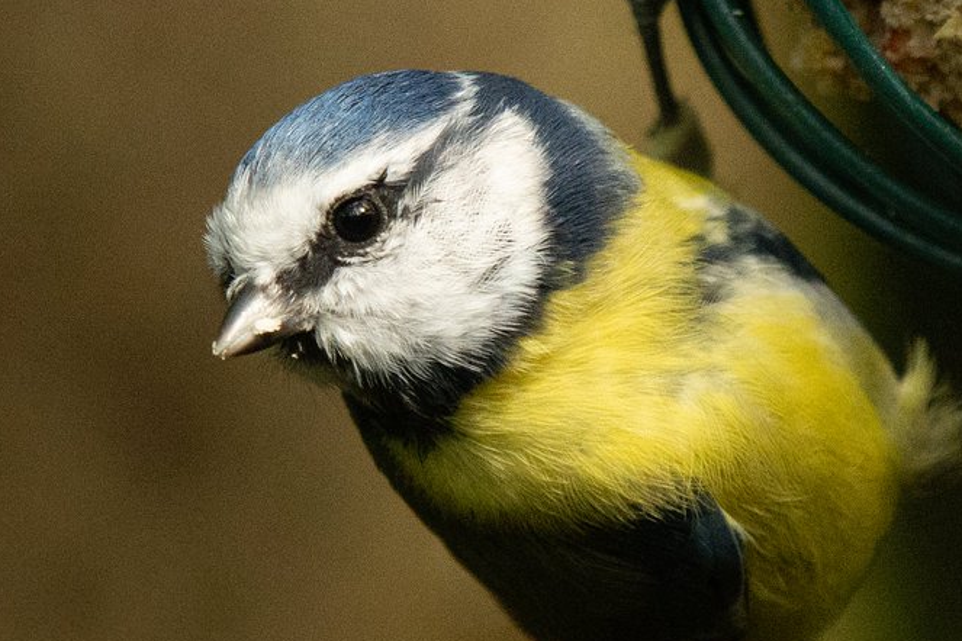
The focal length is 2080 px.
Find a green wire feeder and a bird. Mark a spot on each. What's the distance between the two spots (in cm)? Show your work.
Green wire feeder: pixel (927, 148), depth ≈ 17.2 cm
Bird: pixel (588, 390), depth ≈ 16.9 cm
Gap in the image plane ≈ 3.5 cm
Depth gap = 17.2 - 16.9 = 0.3 cm
Total distance = sqrt(gap in the image plane^2 + depth gap^2) = sqrt(3.5^2 + 0.3^2) = 3.5 cm
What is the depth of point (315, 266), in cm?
16.0
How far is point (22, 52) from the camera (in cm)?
21.3
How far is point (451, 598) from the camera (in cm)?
24.8
